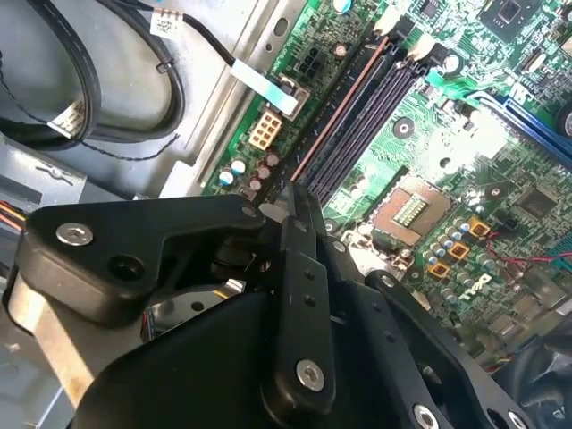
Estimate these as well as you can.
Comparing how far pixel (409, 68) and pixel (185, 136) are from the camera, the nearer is pixel (409, 68).
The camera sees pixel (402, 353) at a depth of 0.078m.
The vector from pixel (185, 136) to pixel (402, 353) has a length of 0.179m.
